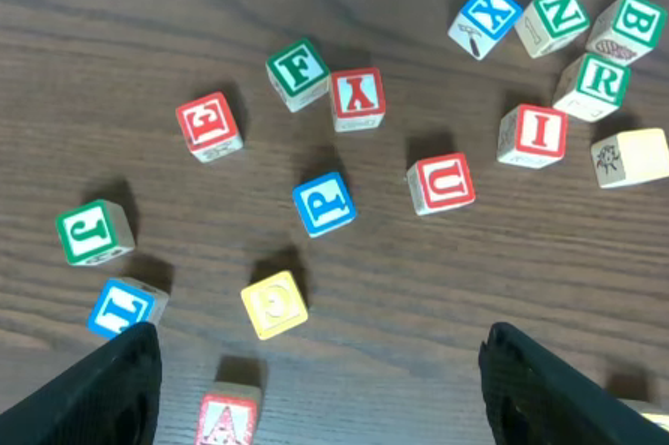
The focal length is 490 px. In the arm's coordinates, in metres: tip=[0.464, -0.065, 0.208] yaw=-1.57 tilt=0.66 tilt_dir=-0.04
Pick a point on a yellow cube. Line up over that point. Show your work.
Yellow cube: pixel (272, 297)
Spot straight below the gripper: (302, 305)
Error right in the picture ≈ -0.017 m
Error up in the picture ≈ 0.004 m
Picture right, in the arm's axes = (cos(yaw), sin(yaw)) = (cos(-1.57), sin(-1.57)) = (0.001, -1.000)
Picture up, in the arm's axes = (-sin(yaw), cos(yaw)) = (1.000, 0.001)
Move = error right × picture right + error up × picture up = -0.017 × (0.001, -1.000) + 0.004 × (1.000, 0.001) = (0.004, 0.017) m
Goal = tip + move = (0.464, -0.065) + (0.004, 0.017) = (0.468, -0.048) m
Length of the move = √(0.004² + 0.017²) = 0.017 m
Lined up before moving (within 0.02 m)? 0.017 < 0.02, so yes
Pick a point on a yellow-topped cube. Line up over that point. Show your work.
Yellow-topped cube: pixel (632, 155)
Spot straight below the gripper: (302, 305)
Error right in the picture ≈ 0.197 m
Error up in the picture ≈ 0.090 m
Picture right, in the arm's axes = (cos(yaw), sin(yaw)) = (cos(-1.57), sin(-1.57)) = (0.001, -1.000)
Picture up, in the arm's axes = (-sin(yaw), cos(yaw)) = (1.000, 0.001)
Move = error right × picture right + error up × picture up = 0.197 × (0.001, -1.000) + 0.090 × (1.000, 0.001) = (0.090, -0.197) m
Goal = tip + move = (0.464, -0.065) + (0.090, -0.197) = (0.554, -0.262) m
Length of the move = √(0.090² + (-0.197)²) = 0.217 m
Lined up before moving (within 0.02 m)? 0.217 ≥ 0.02, so no
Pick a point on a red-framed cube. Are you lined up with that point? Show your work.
Red-framed cube: pixel (204, 117)
Spot straight below the gripper: (302, 305)
Error right in the picture ≈ -0.061 m
Error up in the picture ≈ 0.108 m
Picture right, in the arm's axes = (cos(yaw), sin(yaw)) = (cos(-1.57), sin(-1.57)) = (0.001, -1.000)
Picture up, in the arm's axes = (-sin(yaw), cos(yaw)) = (1.000, 0.001)
Move = error right × picture right + error up × picture up = -0.061 × (0.001, -1.000) + 0.108 × (1.000, 0.001) = (0.108, 0.061) m
Goal = tip + move = (0.464, -0.065) + (0.108, 0.061) = (0.572, -0.004) m
Length of the move = √(0.108² + 0.061²) = 0.124 m
Lined up (within 0.02 m)? 0.124 ≥ 0.02, so no
